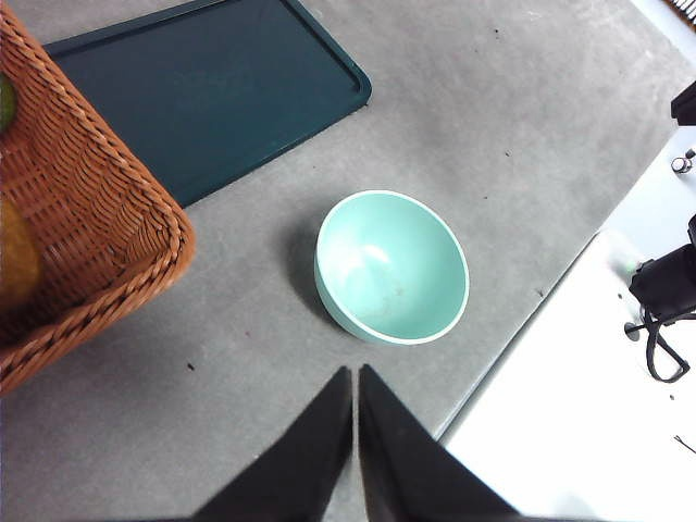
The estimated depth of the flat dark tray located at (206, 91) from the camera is 41.8 centimetres.
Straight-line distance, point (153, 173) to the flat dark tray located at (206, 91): 9.5 centimetres.
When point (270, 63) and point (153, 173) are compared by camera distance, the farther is point (270, 63).
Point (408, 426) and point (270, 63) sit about 43.6 centimetres from each other.
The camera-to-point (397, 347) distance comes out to 39.2 centimetres.
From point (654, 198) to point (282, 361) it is 51.3 centimetres.
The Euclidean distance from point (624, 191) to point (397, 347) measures 38.0 centimetres.
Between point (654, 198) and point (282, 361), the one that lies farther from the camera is point (654, 198).
